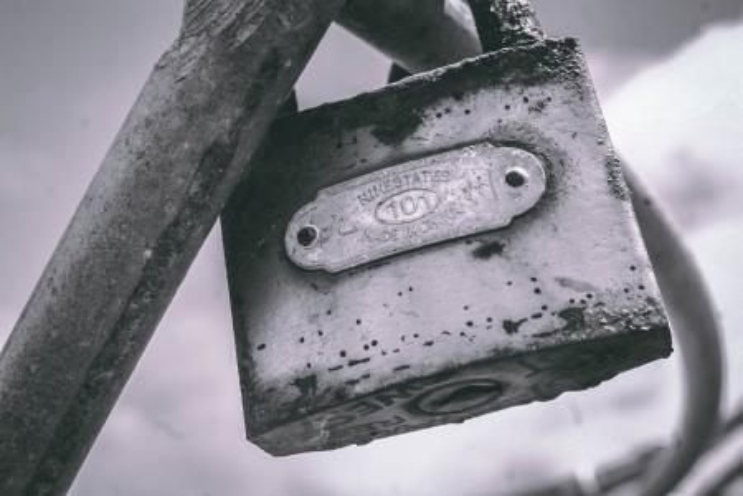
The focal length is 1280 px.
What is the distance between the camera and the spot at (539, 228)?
Approximately 15.3 cm.
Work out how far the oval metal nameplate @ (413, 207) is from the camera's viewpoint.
It's 15.7 cm away.
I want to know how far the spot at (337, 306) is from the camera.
Close to 15.6 cm.
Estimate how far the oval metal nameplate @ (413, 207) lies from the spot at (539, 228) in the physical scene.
Close to 1.6 cm.
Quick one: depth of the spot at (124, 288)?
14.3 cm.
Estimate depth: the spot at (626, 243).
15.1 cm or so.
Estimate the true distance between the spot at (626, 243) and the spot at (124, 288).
Just about 5.8 cm.
